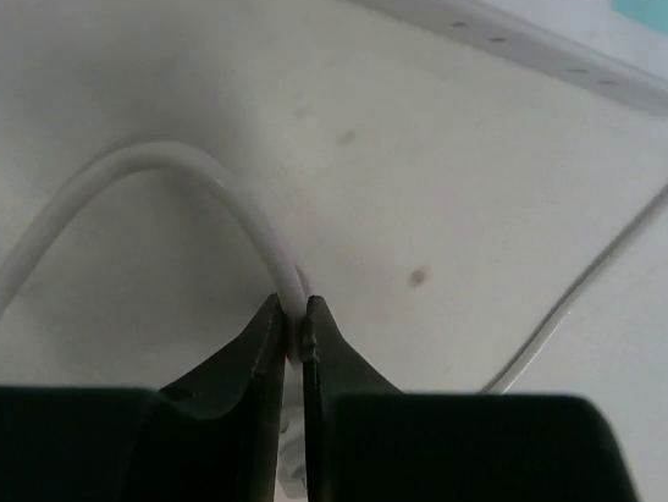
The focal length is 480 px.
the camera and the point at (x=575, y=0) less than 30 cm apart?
yes
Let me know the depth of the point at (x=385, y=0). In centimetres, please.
Around 13.3 cm.
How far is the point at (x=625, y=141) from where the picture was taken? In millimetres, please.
180 mm, roughly.
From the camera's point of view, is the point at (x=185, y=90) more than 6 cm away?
yes
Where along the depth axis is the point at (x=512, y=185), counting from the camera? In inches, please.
6.6 in or so.
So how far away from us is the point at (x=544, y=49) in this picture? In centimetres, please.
15.5 cm.
